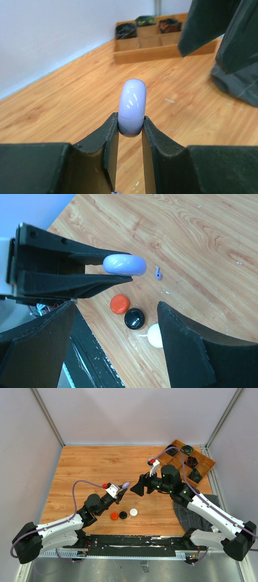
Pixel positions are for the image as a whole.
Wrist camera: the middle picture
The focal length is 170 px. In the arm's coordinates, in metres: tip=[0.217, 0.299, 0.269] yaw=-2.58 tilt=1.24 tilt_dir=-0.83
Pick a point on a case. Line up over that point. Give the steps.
Case: at (124, 264)
Going straight down, the gripper lands at: (174, 328)
Gap right in the image ~ 0.000 m
Gap up in the image ~ 0.046 m
Image right, in the arm's axes = (cos(yaw), sin(yaw)) = (cos(-2.58), sin(-2.58)) = (-0.846, -0.533)
Image up, in the arm's axes = (-sin(yaw), cos(yaw)) = (0.533, -0.846)
Move = gap right * image right + gap up * image up = 0.000 * (-0.846, -0.533) + 0.046 * (0.533, -0.846) = (0.025, -0.039) m
Goal = tip + move = (0.217, 0.299) + (0.025, -0.039) = (0.242, 0.260) m
Length of the move = sqrt(0.025**2 + (-0.039)**2) = 0.046 m
Lined up before the move (within 0.02 m)? 0.046 >= 0.02, so no
